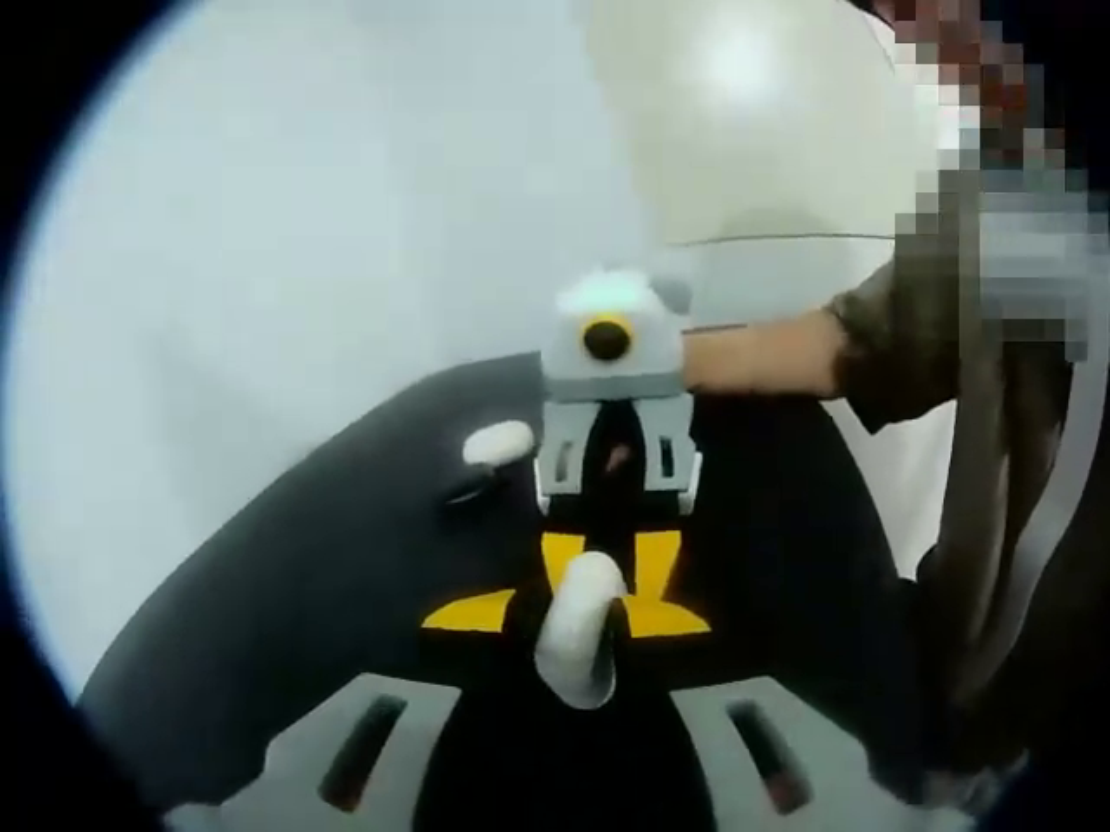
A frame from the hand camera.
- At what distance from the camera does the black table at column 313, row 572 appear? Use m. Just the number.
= 0.224
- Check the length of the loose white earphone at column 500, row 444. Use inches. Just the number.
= 2.5
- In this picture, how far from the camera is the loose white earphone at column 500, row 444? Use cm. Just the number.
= 30.4
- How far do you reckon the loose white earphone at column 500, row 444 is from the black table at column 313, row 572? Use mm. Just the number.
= 195
